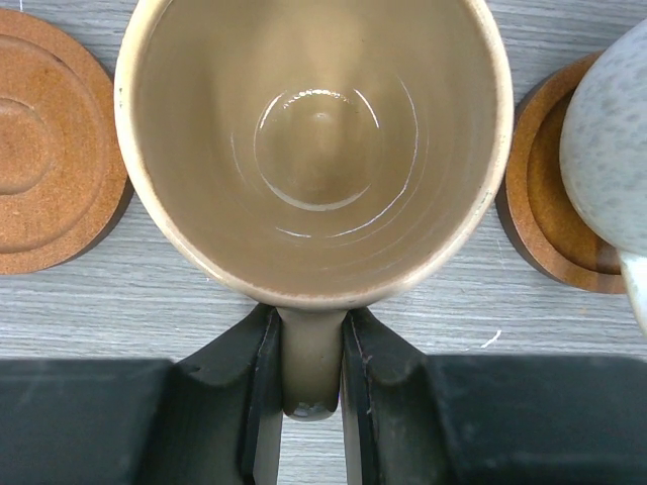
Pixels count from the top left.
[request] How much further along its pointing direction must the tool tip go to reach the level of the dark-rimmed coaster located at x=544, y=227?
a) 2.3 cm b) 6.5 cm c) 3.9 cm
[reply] c
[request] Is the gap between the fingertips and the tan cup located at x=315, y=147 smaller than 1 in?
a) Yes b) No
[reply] b
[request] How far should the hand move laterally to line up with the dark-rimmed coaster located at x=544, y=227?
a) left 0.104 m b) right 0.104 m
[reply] b
